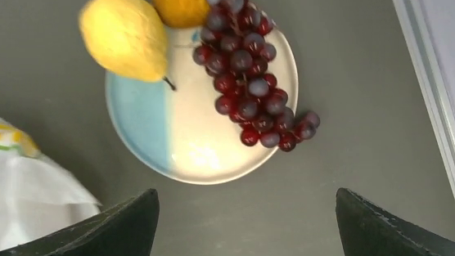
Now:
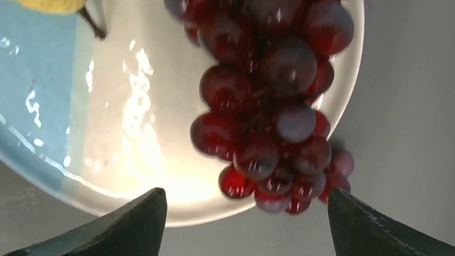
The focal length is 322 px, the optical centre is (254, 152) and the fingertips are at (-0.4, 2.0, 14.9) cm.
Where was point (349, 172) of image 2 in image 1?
[318, 123]
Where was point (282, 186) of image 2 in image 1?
[267, 124]
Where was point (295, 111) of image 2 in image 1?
[255, 80]
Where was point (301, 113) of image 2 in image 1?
[258, 80]
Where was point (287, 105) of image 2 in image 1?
[251, 79]
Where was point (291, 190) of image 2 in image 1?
[275, 128]
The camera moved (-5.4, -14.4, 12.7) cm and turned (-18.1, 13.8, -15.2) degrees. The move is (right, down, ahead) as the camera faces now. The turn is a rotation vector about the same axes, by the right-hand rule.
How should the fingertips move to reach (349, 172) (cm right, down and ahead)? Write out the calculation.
Same point in image 1: (318, 123)
Lens distortion: small
With the camera's turn undone = (318, 123) rotated by (18.1, -13.8, 15.2) degrees = (261, 25)
Parallax in y = 25 − 172 = -147 px
Pixels from centre = 25 − 152 = -127 px
Depth = (focal length × move down − pixels from centre × move ahead) ÷ parallax = (322 × (-14.4) − (-127) × 12.7) ÷ (-147) = (-4636.8 − (-1612.9)) ÷ (-147) = -3023.9 ÷ (-147) = 20.6 cm
Right of the camera = (x − centre x) × depth ÷ focal length = (349 − 254) × 20.6 ÷ 322 = 6.1 cm
Down from the camera = (y − centre y) × depth ÷ focal length = (172 − 152) × 20.6 ÷ 322 = 1.3 cm
From the fingertips = (right, down, depth) − fingertips = (6.1, 1.3, 20.6) − (-0.4, 2.0, 14.9) = (6.5, -0.7, 5.7) cm
Between the fingers? no
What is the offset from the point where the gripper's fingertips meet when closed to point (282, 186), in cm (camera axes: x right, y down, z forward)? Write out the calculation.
Same point in image 1: (267, 124)
Lens distortion: small
With the camera's turn undone = (267, 124) rotated by (18.1, -13.8, 15.2) degrees = (209, 8)
Parallax in y = 8 − 186 = -178 px
Pixels from centre = 8 − 152 = -144 px
Depth = (focal length × move down − pixels from centre × move ahead) ÷ parallax = (322 × (-14.4) − (-144) × 12.7) ÷ (-178) = (-4636.8 − (-1828.8)) ÷ (-178) = -2808 ÷ (-178) = 15.8 cm
Right of the camera = (x − centre x) × depth ÷ focal length = (282 − 254) × 15.8 ÷ 322 = 1.4 cm
Down from the camera = (y − centre y) × depth ÷ focal length = (186 − 152) × 15.8 ÷ 322 = 1.7 cm
From the fingertips = (right, down, depth) − fingertips = (1.4, 1.7, 15.8) − (-0.4, 2.0, 14.9) = (1.8, -0.3, 0.9) cm
Between the fingers? maybe
